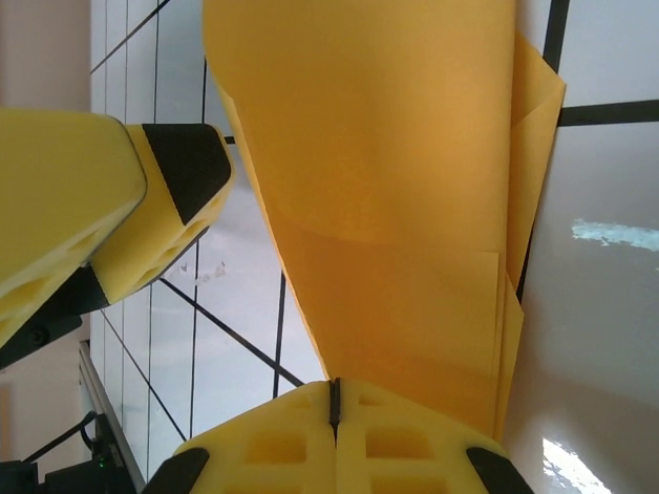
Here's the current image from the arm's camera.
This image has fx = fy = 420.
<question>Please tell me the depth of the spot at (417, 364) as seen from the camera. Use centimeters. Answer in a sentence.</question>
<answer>The distance between the lens and the spot at (417, 364) is 10.2 cm.</answer>
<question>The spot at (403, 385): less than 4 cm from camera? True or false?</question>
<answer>False.</answer>
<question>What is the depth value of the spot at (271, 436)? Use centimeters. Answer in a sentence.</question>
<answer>The distance from the camera to the spot at (271, 436) is 7.1 cm.</answer>
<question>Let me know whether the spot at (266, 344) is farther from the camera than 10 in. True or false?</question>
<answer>False.</answer>
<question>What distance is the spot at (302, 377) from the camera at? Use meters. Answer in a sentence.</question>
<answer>The camera sees the spot at (302, 377) at a depth of 0.168 m.</answer>
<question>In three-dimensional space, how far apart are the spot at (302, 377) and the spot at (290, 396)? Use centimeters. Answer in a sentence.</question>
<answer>The direct distance between the spot at (302, 377) and the spot at (290, 396) works out to 9.0 cm.</answer>
